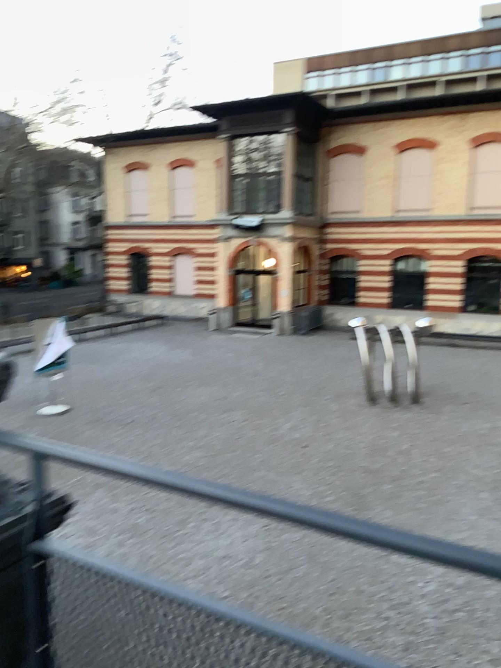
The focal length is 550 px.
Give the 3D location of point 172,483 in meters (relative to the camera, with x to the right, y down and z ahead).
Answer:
(-0.13, 0.27, 0.95)

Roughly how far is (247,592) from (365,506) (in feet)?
0.97

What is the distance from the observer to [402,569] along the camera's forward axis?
798mm

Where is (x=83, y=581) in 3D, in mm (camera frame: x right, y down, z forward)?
(-324, 499, 1077)

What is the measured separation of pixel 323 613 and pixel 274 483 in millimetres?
217

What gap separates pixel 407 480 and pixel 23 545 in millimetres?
935

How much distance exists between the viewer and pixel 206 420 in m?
1.19

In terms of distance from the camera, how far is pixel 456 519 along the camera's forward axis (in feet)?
2.59

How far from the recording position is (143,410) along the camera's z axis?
4.23ft

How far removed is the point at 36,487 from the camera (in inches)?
54.2

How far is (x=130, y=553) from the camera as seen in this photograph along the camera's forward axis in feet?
3.66

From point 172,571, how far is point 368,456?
44 centimetres

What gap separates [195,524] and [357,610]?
317 mm

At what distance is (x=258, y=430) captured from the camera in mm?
1136

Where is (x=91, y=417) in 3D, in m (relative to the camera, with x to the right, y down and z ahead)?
(-0.36, 0.20, 1.24)

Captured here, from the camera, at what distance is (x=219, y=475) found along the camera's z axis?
96 centimetres

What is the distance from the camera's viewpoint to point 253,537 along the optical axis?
959 millimetres
